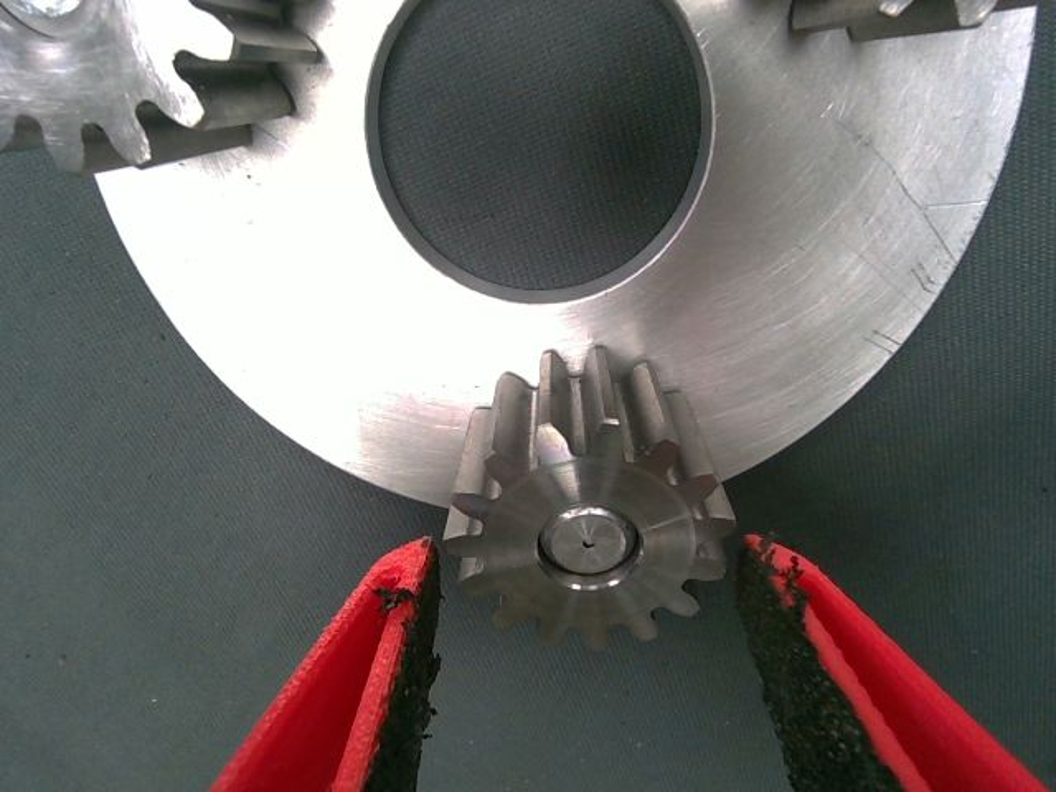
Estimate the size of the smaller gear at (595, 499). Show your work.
Actual size ≈ 3.9 cm
Edge pixels: (461, 469), (731, 530)
Size in pixels = √((731 − 461)² + (530 − 469)²) = 277 px
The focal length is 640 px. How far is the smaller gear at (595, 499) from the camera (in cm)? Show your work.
Depth = focal length × actual size ÷ size in pixels = 640 × 3.9 ÷ 277 = 9.0 cm
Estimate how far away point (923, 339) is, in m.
0.113
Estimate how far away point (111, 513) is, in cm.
13.2
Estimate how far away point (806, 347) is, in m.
0.104
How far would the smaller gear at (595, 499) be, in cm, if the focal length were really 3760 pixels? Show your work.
Depth = focal length × actual size ÷ size in pixels = 3760 × 3.9 ÷ 277 = 52.9 cm
